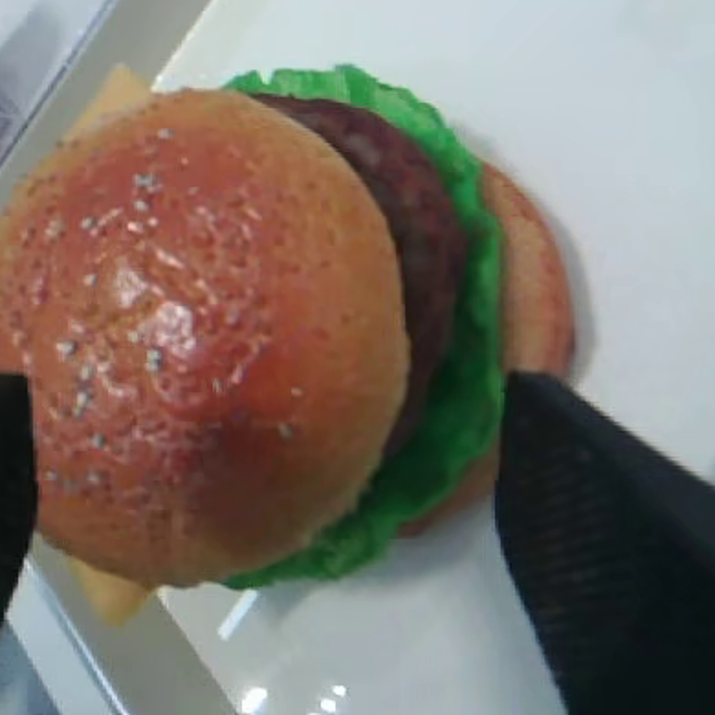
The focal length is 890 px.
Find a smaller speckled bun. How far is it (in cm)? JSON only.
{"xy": [186, 279], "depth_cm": 13.5}
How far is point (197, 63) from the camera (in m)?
0.267
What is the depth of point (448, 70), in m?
0.222
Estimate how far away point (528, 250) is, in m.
0.184
